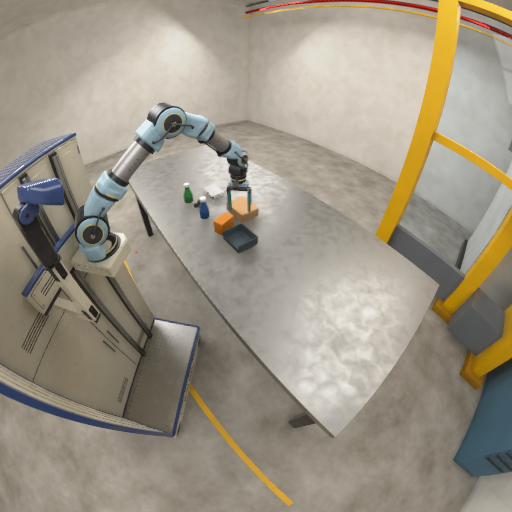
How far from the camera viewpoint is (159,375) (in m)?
1.236

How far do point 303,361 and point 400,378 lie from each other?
4.063 feet

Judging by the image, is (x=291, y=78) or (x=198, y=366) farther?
(x=291, y=78)

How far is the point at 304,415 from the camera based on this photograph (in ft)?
2.848

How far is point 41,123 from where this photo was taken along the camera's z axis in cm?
273.6

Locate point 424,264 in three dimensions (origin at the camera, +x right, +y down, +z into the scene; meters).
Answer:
(1.614, 0.081, 1.826)

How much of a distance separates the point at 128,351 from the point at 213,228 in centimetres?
87.8

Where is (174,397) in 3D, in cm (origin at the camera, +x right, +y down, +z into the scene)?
(-48.4, 84.1, 114.9)

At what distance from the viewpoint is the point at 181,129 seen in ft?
1.930

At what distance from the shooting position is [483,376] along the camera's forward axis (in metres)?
1.161

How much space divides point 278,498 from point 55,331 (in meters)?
1.463

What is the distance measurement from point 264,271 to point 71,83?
541.7 cm

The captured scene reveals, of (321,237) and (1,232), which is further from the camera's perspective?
(321,237)

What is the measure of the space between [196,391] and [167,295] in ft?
2.784

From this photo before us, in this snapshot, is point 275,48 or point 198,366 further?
point 275,48

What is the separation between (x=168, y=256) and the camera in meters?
2.166

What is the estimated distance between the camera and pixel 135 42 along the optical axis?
2952 mm

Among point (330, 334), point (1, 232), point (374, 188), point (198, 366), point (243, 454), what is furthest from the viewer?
point (374, 188)

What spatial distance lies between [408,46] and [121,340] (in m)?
5.143

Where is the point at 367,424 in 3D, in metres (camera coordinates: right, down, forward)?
(0.751, 1.135, 1.153)

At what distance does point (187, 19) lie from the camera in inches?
124.58

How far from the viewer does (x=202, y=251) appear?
1.135 m

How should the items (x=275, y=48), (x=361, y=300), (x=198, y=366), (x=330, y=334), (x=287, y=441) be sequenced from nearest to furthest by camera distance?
(x=330, y=334) < (x=361, y=300) < (x=287, y=441) < (x=198, y=366) < (x=275, y=48)
